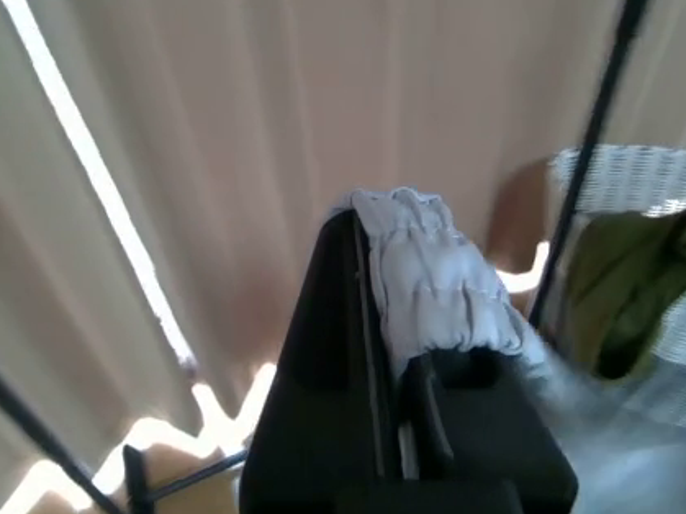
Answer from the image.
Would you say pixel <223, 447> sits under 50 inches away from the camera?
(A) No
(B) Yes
B
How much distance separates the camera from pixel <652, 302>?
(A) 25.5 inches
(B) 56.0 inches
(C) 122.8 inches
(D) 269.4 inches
A
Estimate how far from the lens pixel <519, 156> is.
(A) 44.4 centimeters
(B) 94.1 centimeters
B
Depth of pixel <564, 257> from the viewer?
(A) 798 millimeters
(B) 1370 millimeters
A
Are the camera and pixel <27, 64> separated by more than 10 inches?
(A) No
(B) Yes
B
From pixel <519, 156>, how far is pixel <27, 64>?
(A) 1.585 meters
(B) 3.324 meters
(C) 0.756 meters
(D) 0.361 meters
C
